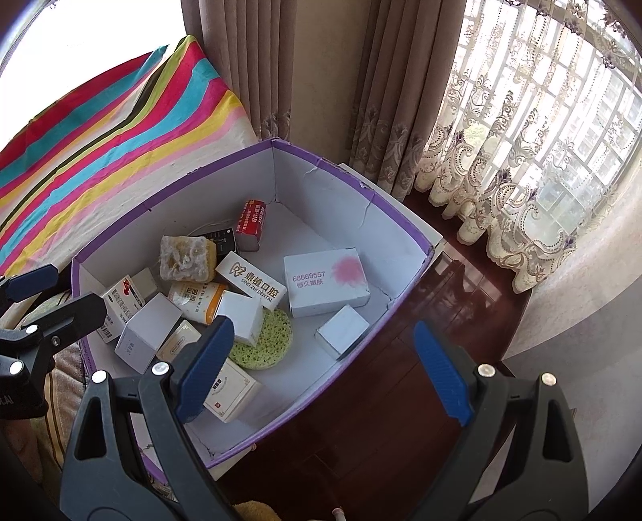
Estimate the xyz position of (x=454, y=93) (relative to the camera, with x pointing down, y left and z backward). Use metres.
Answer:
(-0.553, -0.459, -0.665)

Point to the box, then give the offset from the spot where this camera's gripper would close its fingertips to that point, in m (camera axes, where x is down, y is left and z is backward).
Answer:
(194, 200), offset (-0.094, 0.159, -0.134)

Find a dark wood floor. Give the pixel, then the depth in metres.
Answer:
[401,380], 0.664 metres

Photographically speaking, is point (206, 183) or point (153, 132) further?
point (153, 132)

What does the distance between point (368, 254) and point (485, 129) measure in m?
0.73

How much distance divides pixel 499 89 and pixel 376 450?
1.18m

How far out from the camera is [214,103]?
12.37 inches

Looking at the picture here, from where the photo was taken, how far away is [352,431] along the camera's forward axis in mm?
566

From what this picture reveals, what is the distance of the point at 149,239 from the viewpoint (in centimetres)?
23.9

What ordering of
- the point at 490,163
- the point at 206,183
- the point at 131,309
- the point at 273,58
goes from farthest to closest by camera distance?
1. the point at 490,163
2. the point at 273,58
3. the point at 206,183
4. the point at 131,309

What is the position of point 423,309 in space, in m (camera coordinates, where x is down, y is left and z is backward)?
(0.215, -0.349, -0.811)

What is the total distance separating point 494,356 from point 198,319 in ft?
3.16

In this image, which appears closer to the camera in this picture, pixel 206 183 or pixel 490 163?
pixel 206 183

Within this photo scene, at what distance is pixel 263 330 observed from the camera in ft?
0.81

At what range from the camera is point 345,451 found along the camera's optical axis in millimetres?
529

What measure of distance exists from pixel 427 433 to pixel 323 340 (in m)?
0.67

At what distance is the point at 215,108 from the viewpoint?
31.6cm

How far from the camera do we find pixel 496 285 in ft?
2.91

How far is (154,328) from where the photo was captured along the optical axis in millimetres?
175
